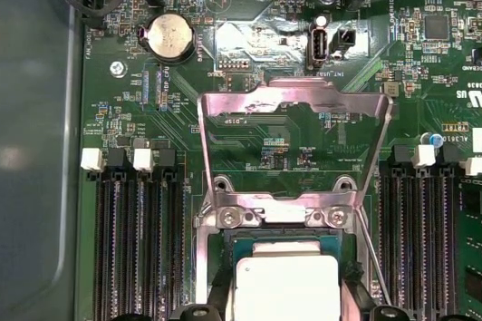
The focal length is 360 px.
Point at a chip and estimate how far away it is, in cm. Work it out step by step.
Pixel: (435, 23)
Edges: (424, 27), (448, 27)
Size in the image = 448 − 424 = 24 px
Actual size ≈ 1.1 cm
Distance = focal length × actual size / size in the image = 360 × 1.1 / 24 = 16.5 cm
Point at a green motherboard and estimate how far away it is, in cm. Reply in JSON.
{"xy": [420, 50], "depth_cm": 16.7}
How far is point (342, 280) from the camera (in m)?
0.143
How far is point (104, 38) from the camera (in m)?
0.163
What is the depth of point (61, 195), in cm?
14.9
